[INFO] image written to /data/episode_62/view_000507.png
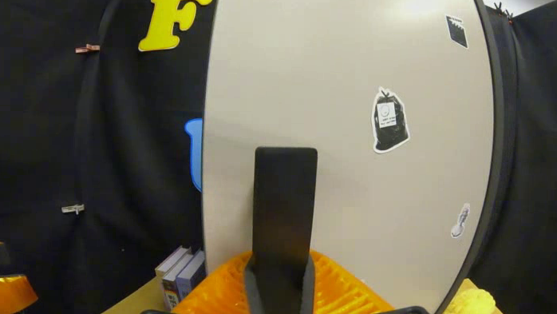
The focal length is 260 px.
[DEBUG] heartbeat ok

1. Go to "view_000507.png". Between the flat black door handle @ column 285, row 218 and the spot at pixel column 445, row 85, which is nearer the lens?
the flat black door handle @ column 285, row 218
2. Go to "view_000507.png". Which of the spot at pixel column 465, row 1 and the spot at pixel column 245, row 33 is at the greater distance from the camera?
the spot at pixel column 465, row 1
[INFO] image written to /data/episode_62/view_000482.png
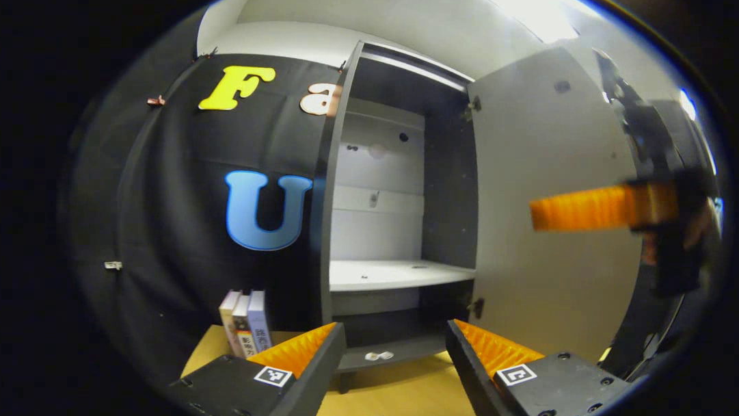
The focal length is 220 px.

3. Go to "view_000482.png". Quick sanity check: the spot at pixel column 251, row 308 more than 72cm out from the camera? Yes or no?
no
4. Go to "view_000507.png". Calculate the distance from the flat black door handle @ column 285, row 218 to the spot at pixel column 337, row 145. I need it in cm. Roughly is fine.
7cm
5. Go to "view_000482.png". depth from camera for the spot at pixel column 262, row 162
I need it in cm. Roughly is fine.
73cm
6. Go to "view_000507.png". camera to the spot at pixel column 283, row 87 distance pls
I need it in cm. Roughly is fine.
16cm
